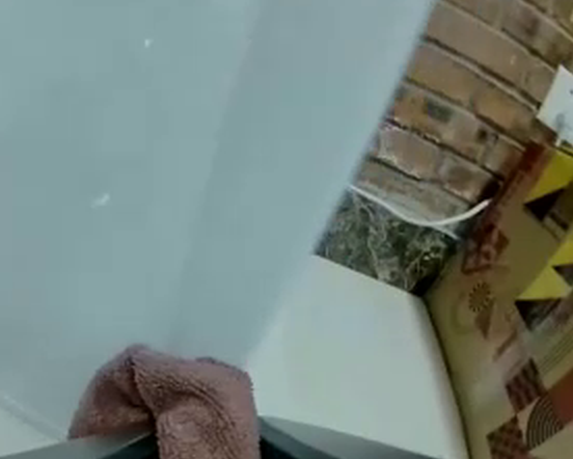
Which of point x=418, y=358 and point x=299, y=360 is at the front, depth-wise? point x=299, y=360
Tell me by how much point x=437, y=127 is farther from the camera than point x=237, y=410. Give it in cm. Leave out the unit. 36.6
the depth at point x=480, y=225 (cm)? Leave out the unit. 45.6
